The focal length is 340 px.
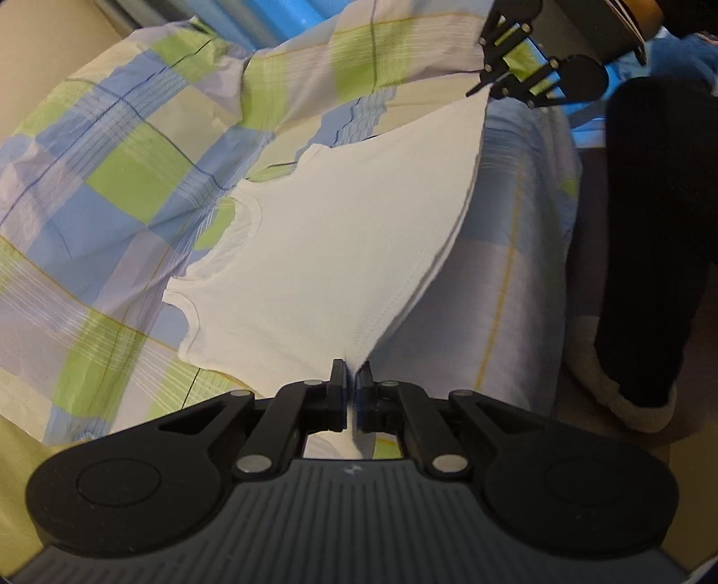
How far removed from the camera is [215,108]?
0.606m

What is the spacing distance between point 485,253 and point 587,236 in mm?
470

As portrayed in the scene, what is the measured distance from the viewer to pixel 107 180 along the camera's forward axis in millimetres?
428

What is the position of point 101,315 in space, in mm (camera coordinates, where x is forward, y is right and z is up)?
(402, -381, -42)

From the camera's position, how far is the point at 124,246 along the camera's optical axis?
446mm

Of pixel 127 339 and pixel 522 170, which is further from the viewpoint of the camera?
pixel 127 339

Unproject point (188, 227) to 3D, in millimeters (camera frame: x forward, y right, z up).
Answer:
(551, -300, 108)

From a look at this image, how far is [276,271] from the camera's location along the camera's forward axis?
34.1 centimetres

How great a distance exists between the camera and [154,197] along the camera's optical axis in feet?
1.634

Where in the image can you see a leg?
(651, 234)

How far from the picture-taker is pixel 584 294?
1.603 ft

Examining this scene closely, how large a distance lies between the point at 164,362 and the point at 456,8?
0.683 metres

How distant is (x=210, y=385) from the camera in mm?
314

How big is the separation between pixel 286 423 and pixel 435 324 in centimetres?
17.8

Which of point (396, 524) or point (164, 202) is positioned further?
point (164, 202)

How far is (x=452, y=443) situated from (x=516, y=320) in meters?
0.182

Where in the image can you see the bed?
(112,148)

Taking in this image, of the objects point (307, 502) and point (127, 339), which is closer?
point (307, 502)

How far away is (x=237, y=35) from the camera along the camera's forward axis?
24.24 inches
